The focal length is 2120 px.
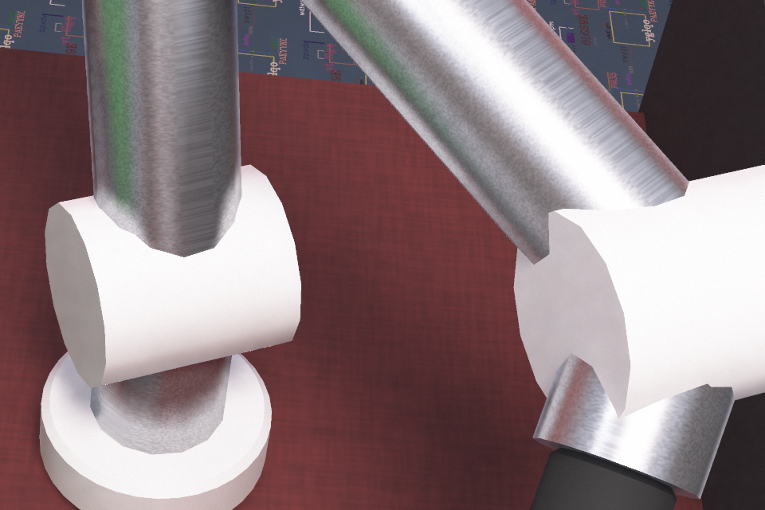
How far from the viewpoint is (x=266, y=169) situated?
1.246 meters

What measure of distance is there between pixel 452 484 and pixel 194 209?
0.238m

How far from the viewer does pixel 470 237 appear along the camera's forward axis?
1.230 metres

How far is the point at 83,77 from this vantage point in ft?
4.196

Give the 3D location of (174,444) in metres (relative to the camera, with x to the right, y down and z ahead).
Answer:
(-0.102, 0.093, 1.037)

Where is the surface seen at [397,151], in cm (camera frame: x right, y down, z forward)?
(0.9, -6.3, 127.4)

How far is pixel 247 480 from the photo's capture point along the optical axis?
105.8cm

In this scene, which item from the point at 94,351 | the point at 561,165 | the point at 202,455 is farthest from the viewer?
the point at 202,455

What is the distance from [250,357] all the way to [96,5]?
287mm

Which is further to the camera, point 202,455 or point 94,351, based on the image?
point 202,455

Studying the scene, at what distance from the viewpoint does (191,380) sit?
1.006 metres

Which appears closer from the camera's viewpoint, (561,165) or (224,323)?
(561,165)

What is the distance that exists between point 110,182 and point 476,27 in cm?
21.7

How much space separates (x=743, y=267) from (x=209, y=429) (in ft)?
1.144

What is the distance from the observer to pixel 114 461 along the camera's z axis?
3.390 ft

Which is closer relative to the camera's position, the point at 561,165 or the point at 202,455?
the point at 561,165

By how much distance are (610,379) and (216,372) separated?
284 millimetres

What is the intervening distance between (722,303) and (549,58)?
0.381 ft

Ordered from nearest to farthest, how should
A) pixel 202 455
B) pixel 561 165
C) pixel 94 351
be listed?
pixel 561 165 < pixel 94 351 < pixel 202 455

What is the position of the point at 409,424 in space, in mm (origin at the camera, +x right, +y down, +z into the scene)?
(14, 90, 1124)

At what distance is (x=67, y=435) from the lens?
1.040 meters

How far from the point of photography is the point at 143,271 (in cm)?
94.9

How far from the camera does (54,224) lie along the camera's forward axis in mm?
988
